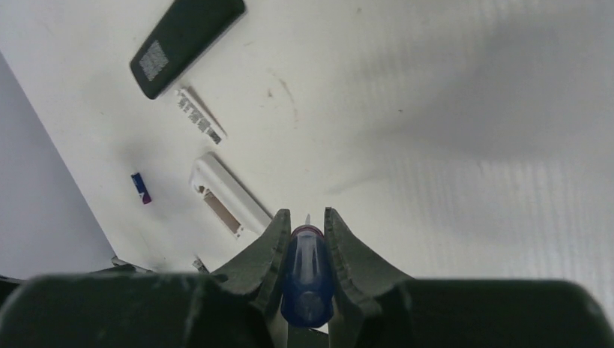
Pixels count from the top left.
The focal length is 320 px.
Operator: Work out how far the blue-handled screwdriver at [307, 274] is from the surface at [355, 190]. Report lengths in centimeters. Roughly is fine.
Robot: Roughly 13 cm.
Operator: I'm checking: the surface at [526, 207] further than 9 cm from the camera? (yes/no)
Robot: Yes.
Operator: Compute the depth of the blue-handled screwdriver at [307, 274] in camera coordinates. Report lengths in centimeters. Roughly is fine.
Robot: Roughly 10 cm.
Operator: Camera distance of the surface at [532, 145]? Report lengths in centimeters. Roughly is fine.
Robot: Roughly 14 cm.
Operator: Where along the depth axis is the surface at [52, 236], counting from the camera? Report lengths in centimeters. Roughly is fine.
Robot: Roughly 64 cm.
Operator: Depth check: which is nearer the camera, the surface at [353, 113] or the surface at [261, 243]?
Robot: The surface at [261, 243].
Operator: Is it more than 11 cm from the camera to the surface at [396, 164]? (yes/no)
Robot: Yes.
